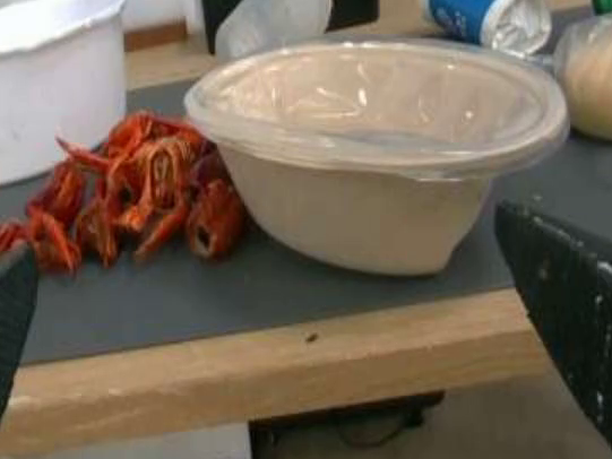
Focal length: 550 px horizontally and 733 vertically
**Question:** Of the spot at [9, 15] and the spot at [89, 300], which lies nearer to the camera?
**Answer:** spot at [89, 300]

**Question:** In terms of distance from the camera, by what margin does the spot at [428, 11] exceed the spot at [18, 169]? (Unit: millimeters) Just the number.
**Answer:** 163

**Question:** From the camera's point of view, which is nearer: the spot at [115, 429] or the spot at [467, 100]?
**Answer:** spot at [115, 429]

**Question:** Range to the spot at [594, 144]? (Unit: millimeters) Just the number.
**Answer:** 386

**Question:** What's the 3D distance the spot at [428, 11] to the spot at [18, 169]? (Unit: millimeters) Just the number.
**Answer:** 420

